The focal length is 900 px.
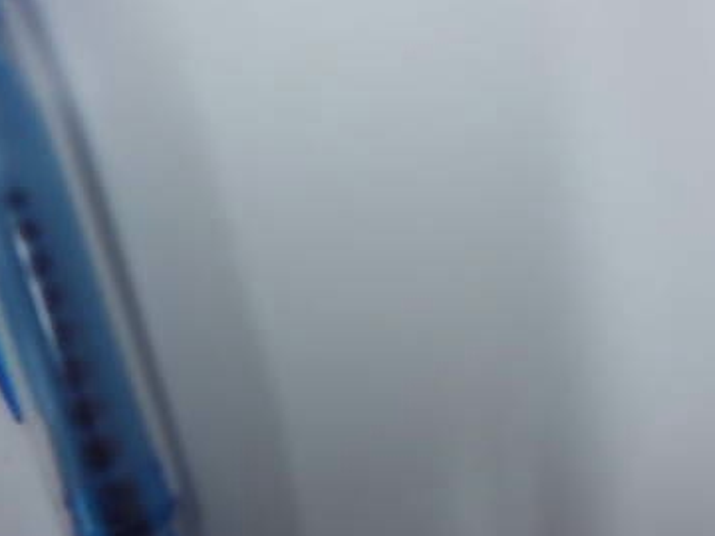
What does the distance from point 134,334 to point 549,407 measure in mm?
49

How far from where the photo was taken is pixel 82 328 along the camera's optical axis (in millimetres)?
94

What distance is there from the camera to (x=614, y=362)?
0.105 meters

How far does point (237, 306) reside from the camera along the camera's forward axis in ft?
0.345

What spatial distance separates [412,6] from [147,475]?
5.9 centimetres

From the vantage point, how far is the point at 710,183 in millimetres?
102

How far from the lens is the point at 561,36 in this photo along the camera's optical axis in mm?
100

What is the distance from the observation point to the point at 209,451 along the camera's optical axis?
0.107 m

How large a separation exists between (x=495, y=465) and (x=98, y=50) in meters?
0.066

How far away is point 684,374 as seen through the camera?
0.345 ft

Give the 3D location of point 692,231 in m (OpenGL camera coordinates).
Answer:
(0.038, 0.004, -0.103)

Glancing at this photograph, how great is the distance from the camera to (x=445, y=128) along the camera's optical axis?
10.2 centimetres

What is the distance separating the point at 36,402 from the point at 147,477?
14 millimetres

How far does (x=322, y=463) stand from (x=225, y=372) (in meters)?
0.016

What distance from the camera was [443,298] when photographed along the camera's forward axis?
105 mm

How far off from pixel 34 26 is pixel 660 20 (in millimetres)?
69

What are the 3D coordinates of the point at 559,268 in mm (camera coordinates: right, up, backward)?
(23, 0, -104)

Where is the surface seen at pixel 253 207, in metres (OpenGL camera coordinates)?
(-0.012, 0.007, -0.104)
